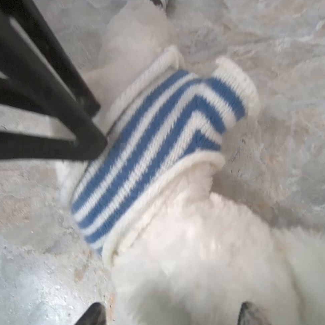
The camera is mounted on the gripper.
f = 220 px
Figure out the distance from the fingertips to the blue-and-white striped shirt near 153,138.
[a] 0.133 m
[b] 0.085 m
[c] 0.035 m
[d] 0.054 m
[b] 0.085 m
